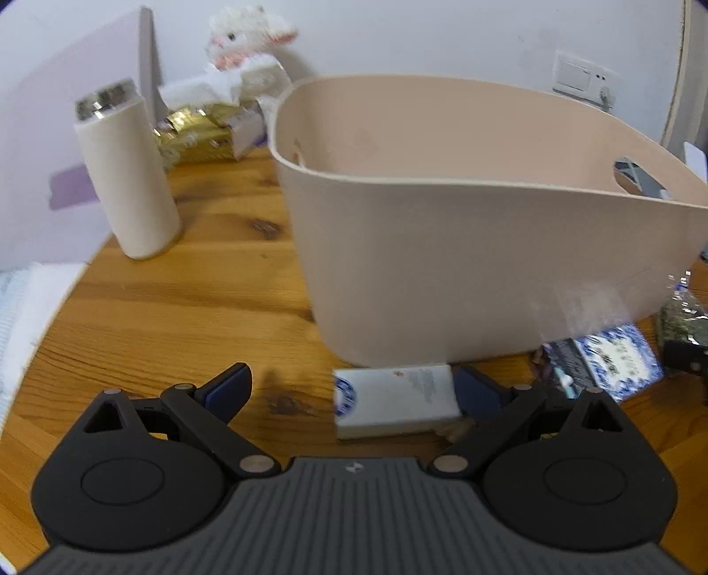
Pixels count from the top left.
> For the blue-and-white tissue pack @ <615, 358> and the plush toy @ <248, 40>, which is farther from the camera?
The plush toy is deeper.
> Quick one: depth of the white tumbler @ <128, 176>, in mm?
The white tumbler @ <128, 176> sits about 202mm away.
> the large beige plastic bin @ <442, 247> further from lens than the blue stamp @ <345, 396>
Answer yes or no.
no
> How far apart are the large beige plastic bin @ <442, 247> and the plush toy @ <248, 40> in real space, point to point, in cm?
The distance is about 49.4cm.
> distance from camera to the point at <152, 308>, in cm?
The point at <152, 308> sits about 21.3cm away.
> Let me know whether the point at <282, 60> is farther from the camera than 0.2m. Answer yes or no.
yes
